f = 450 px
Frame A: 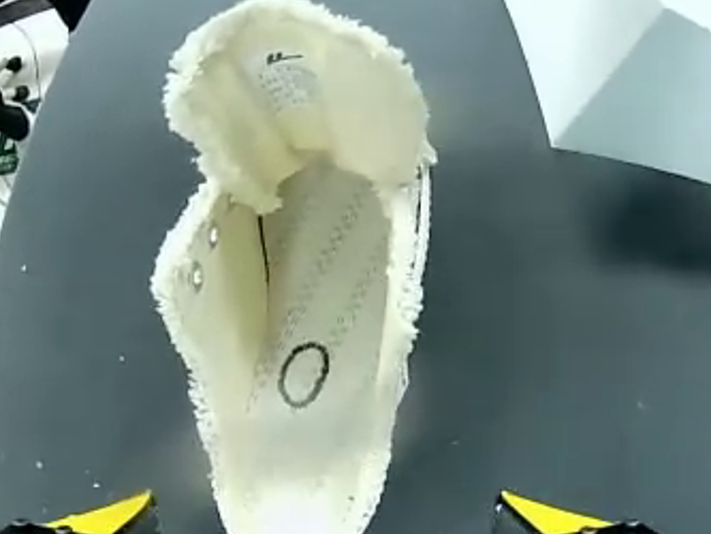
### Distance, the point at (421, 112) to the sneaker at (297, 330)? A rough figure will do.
approx 13 centimetres

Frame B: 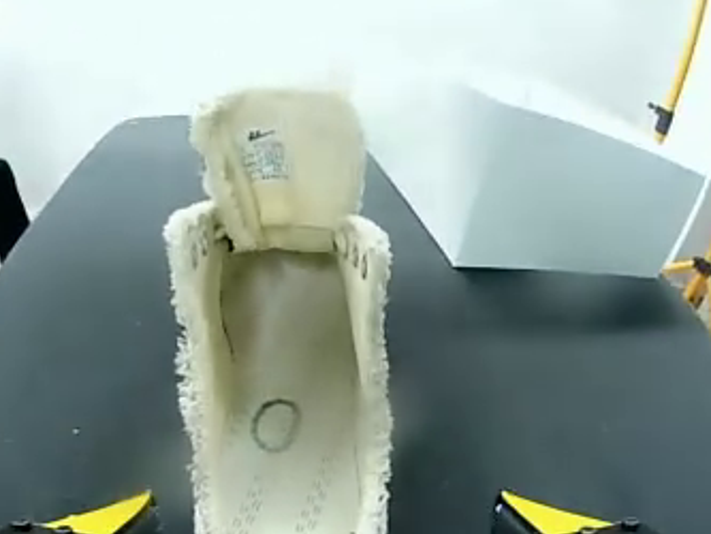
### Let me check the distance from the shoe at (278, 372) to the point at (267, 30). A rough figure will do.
Roughly 144 centimetres.

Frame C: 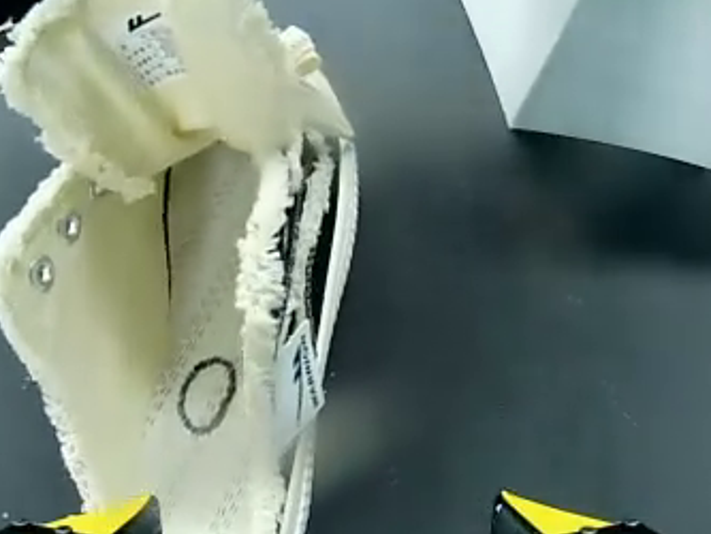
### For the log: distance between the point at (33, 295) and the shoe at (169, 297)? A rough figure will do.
About 9 centimetres.

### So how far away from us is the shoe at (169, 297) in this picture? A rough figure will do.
The shoe at (169, 297) sits about 19 centimetres away.

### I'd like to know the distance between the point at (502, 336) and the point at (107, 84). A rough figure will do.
Roughly 19 centimetres.

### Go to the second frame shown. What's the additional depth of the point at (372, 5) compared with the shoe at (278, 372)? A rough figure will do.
Around 112 centimetres, I think.

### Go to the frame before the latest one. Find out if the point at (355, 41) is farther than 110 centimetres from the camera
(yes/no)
Yes.

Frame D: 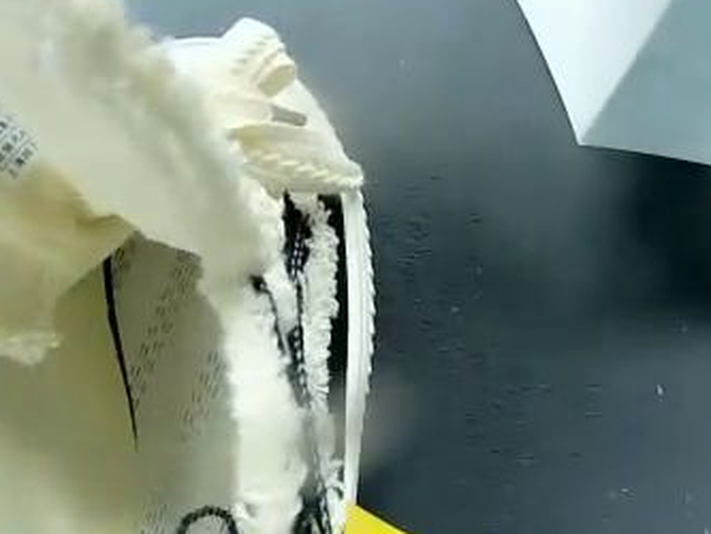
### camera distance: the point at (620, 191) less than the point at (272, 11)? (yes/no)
Yes.

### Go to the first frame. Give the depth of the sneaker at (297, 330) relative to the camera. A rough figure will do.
22 centimetres or so.

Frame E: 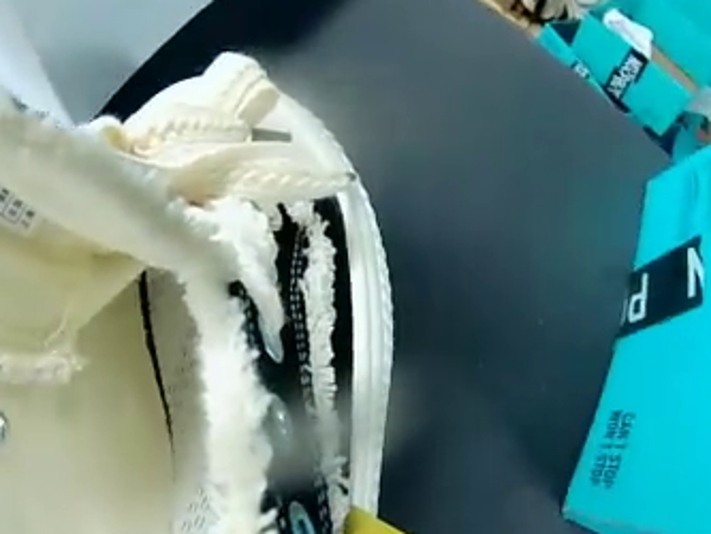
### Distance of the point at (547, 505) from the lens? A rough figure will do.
23 centimetres, roughly.

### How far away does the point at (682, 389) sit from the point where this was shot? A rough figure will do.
19 centimetres.

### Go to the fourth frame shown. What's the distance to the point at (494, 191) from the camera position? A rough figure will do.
Roughly 17 centimetres from the viewpoint.

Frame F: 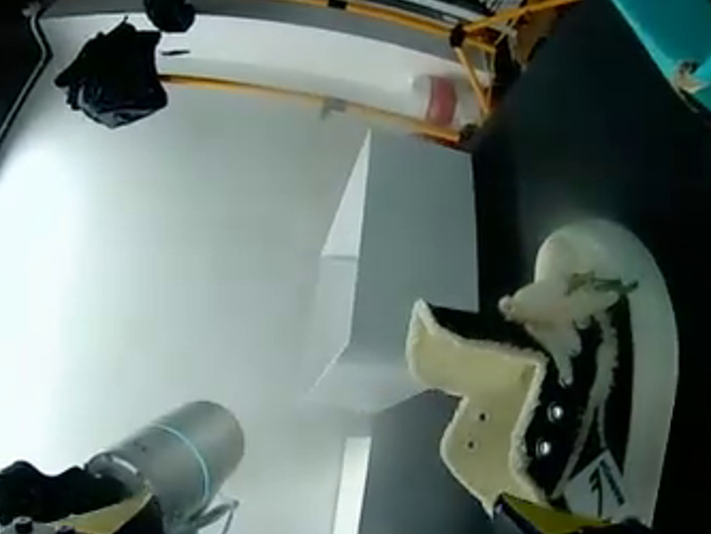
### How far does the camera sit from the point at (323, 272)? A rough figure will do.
Approximately 86 centimetres.

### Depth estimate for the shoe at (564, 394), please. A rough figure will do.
Roughly 20 centimetres from the viewpoint.

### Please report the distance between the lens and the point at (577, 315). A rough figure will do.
22 centimetres from the camera.

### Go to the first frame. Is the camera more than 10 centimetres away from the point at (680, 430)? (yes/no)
Yes.

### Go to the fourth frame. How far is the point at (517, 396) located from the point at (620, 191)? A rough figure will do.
Just about 10 centimetres.

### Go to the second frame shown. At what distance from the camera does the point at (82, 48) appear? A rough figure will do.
Estimated at 122 centimetres.

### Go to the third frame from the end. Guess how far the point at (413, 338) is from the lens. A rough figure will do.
Around 15 centimetres.

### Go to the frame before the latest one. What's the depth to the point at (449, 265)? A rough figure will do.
About 26 centimetres.

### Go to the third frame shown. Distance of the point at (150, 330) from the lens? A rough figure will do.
That's 17 centimetres.

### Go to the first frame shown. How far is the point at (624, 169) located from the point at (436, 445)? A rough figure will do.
Best guess: 24 centimetres.

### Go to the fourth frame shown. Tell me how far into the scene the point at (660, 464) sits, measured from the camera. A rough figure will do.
Its depth is about 13 centimetres.

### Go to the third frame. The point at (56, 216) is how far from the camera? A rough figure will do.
The point at (56, 216) sits about 11 centimetres away.

